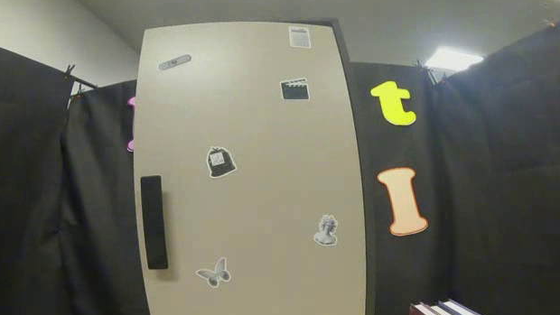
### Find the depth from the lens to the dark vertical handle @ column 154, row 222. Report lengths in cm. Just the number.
38.2

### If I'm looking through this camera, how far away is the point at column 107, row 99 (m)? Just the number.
1.328

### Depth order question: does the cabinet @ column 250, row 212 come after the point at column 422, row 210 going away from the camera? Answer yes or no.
no

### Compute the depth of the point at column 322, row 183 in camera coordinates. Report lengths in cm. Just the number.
44.2

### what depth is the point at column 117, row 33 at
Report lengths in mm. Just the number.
2528

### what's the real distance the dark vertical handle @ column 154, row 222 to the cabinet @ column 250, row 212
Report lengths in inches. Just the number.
5.6

